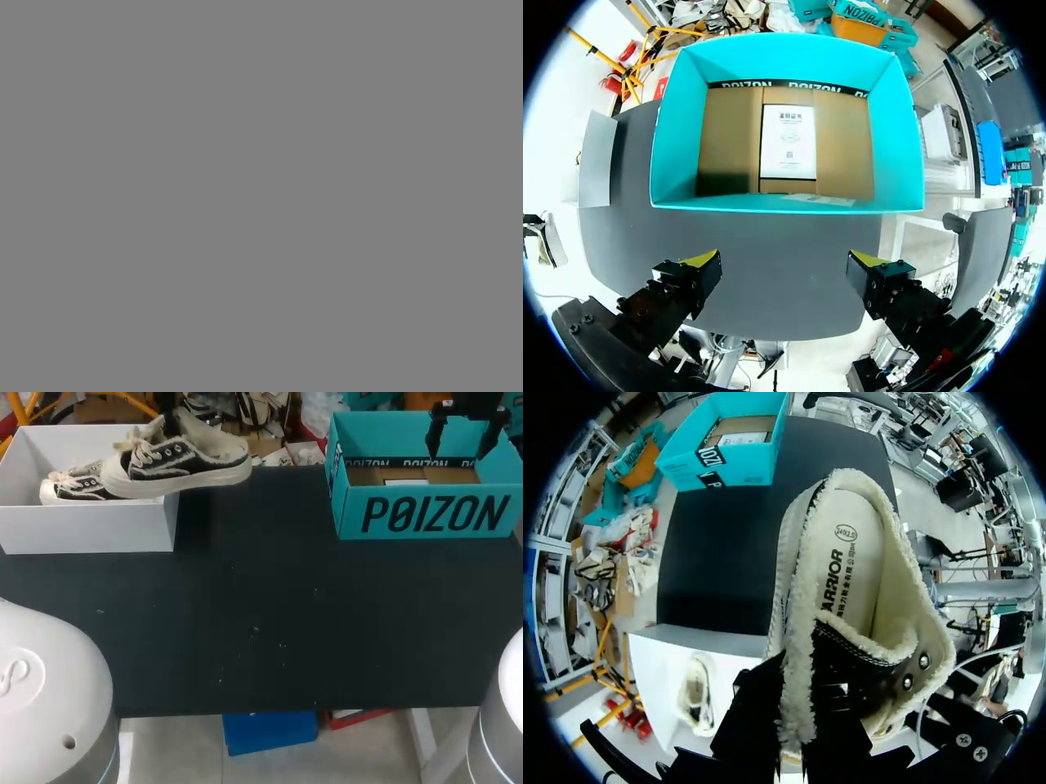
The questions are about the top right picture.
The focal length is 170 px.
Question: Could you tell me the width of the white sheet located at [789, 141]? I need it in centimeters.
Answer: 11.2 centimeters.

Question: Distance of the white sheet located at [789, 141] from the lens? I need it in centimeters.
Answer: 34.7 centimeters.

